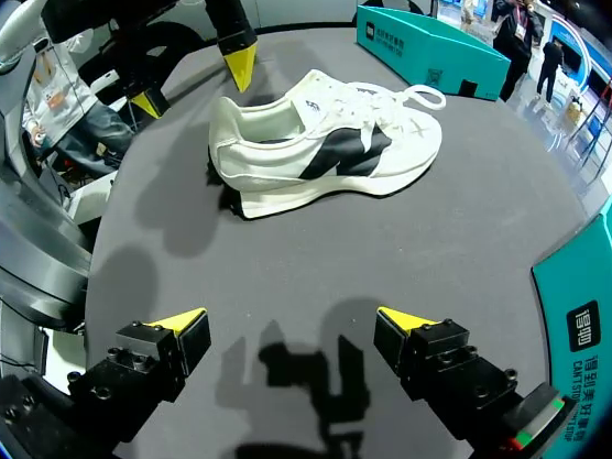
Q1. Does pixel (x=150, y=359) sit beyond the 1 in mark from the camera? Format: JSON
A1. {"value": true}

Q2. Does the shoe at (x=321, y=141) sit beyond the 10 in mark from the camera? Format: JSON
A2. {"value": false}

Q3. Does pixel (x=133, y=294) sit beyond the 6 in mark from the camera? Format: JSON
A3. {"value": true}

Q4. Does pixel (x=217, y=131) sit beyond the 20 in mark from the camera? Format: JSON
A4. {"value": false}

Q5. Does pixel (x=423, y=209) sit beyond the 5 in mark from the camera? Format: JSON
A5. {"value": true}

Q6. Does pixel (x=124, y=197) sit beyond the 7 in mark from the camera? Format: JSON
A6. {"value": true}

